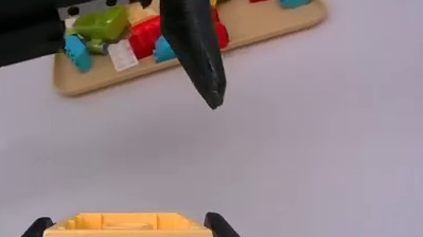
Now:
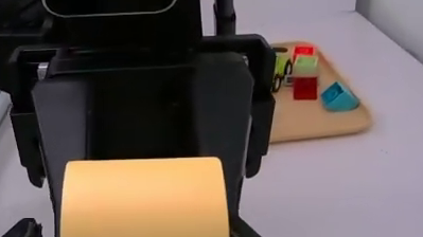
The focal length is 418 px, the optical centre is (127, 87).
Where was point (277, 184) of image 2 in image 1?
[242, 87]
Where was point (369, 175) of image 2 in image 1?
[328, 63]
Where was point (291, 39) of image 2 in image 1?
out of view
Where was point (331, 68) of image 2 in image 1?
out of view
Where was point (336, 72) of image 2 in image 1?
out of view
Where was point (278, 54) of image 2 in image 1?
out of view
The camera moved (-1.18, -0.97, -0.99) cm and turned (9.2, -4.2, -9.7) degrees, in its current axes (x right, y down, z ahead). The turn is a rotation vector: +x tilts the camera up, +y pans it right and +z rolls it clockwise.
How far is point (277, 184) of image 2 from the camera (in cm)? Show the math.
In image 1: (242, 87)
Lens distortion: small
Without the rotation = (242, 87) rotated by (-9.2, 4.2, 9.7) degrees = (270, 178)
Disparity in x = 270 − 277 = -7 px, too small to triangulate
Depth by eye ≈ 47.9 cm
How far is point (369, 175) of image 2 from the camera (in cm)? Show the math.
In image 1: (328, 63)
Lens distortion: small
Without the rotation = (328, 63) rotated by (-9.2, 4.2, 9.7) degrees = (365, 169)
Disparity in y = 169 − 175 = -6 px, too small to triangulate
Depth by eye ≈ 46.5 cm
